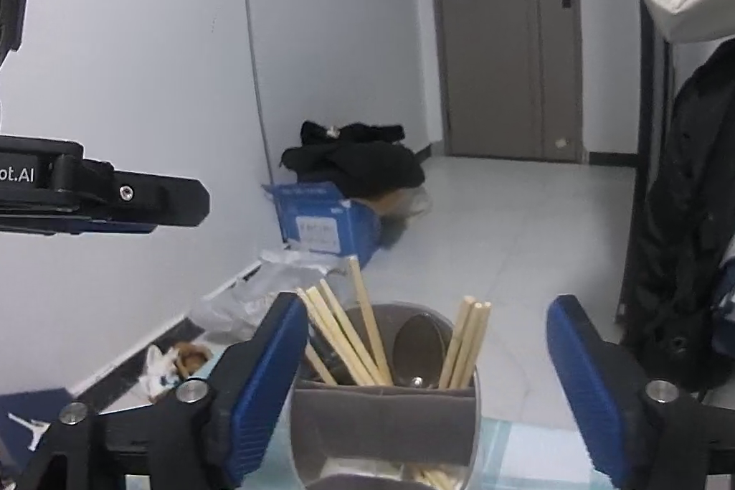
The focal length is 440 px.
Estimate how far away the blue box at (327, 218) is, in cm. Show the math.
Real size ~ 38.7 cm
Edge pixels: (275, 203), (380, 233)
Apparent size = sqrt((380 - 275)**2 + (233 - 203)**2) = 109 px
Depth = focal length * real size / apparent size = 440 * 38.7 / 109 = 156.2 cm
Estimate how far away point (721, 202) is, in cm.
39.0
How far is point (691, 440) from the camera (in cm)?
6.4
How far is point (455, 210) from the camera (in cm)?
193.5
